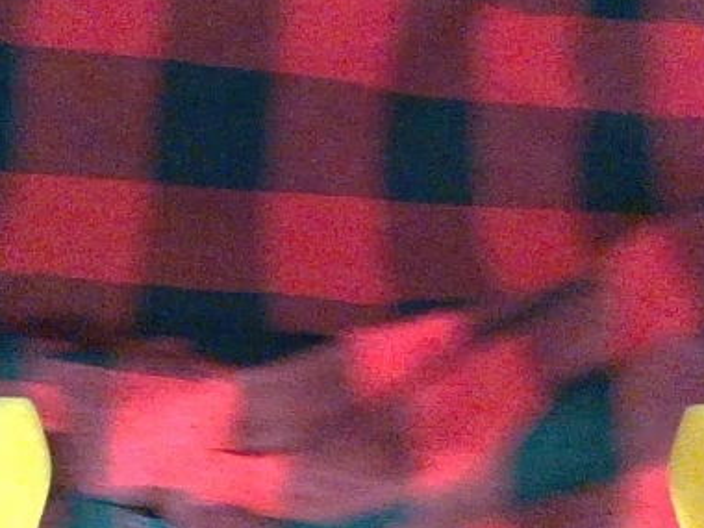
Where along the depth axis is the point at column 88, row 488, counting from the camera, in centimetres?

Roughly 19.5 centimetres

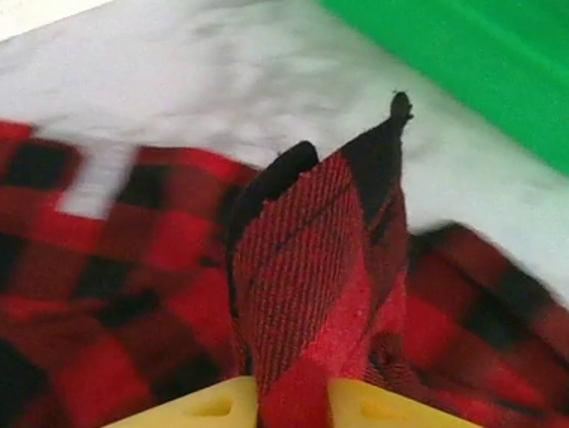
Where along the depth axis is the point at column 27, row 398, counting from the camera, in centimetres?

Roughly 30.5 centimetres

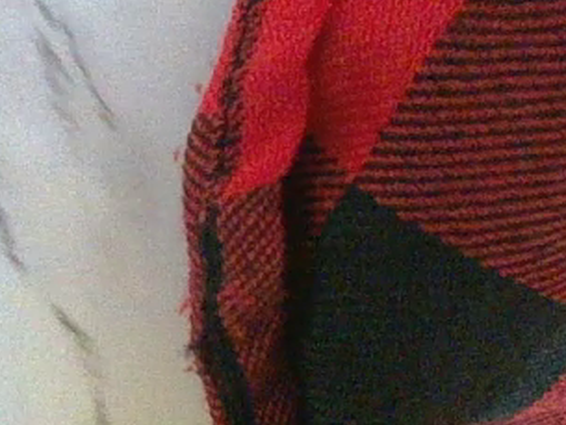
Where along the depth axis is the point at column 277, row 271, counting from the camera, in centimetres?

Roughly 7.4 centimetres

